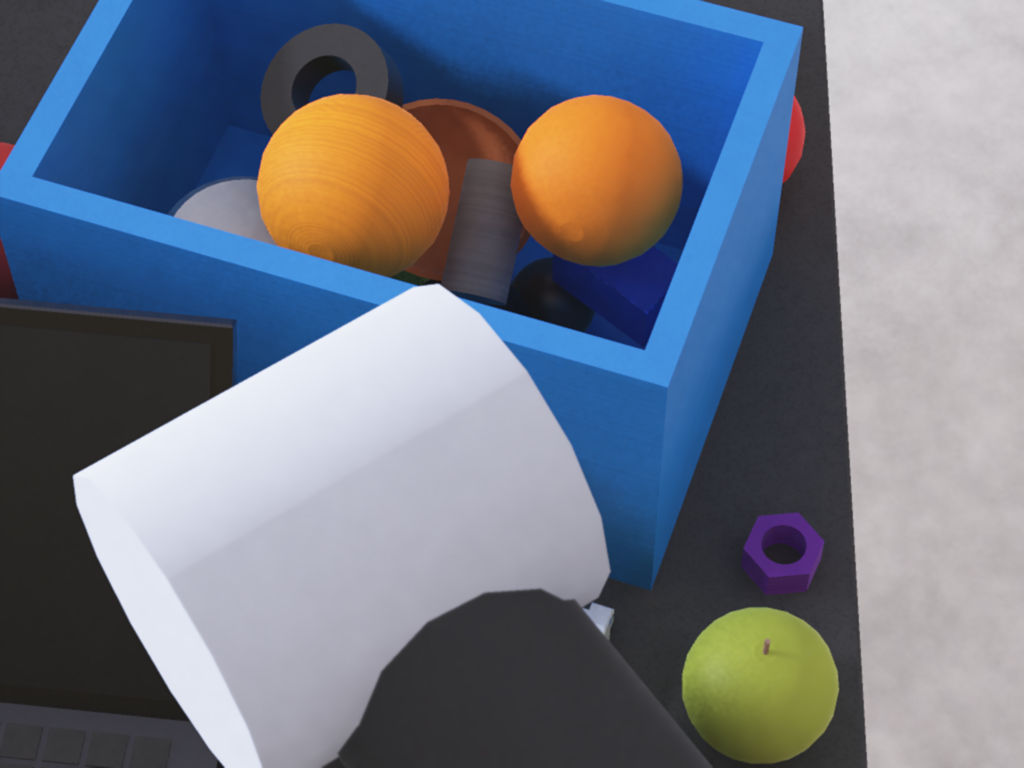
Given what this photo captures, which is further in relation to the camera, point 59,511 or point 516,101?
point 516,101

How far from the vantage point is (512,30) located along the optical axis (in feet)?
3.81

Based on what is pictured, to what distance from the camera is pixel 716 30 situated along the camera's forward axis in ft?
3.65

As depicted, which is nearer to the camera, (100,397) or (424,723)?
(424,723)

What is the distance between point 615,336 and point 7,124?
339mm

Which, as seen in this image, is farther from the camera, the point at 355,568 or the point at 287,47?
the point at 287,47

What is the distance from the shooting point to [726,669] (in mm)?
1066

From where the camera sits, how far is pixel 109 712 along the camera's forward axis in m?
1.11

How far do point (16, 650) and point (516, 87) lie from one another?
349 mm

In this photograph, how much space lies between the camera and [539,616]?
1.668 ft

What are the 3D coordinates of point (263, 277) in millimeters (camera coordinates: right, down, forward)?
(-103, -44, 1047)

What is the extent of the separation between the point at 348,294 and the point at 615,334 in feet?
0.73

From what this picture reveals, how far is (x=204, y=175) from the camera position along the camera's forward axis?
50.45 inches

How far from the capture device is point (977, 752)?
2.12 m

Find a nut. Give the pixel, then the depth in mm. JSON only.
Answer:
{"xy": [787, 534], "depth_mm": 1158}

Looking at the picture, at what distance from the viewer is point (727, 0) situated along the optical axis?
134.7 centimetres

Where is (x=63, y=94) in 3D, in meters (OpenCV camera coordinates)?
(-0.194, -0.125, 1.095)

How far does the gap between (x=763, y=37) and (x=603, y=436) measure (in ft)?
0.64
